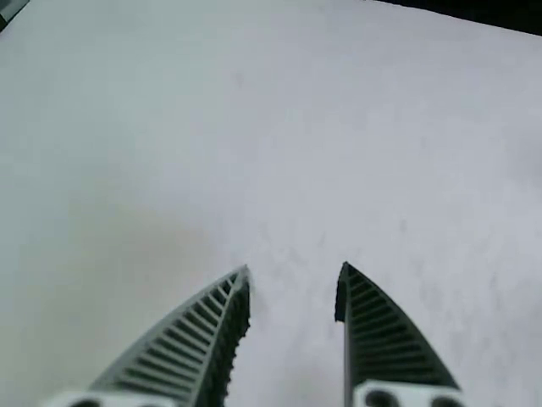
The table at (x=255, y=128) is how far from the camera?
300mm.
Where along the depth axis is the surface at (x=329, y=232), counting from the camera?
The depth is 266mm.
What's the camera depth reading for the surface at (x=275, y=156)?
The surface at (x=275, y=156) sits about 290mm away.
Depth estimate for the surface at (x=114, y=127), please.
Approximately 304mm.
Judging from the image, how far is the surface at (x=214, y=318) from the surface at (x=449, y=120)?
About 268mm.
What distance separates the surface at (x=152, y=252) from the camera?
Close to 264mm.
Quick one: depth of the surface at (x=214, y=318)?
Approximately 101mm.
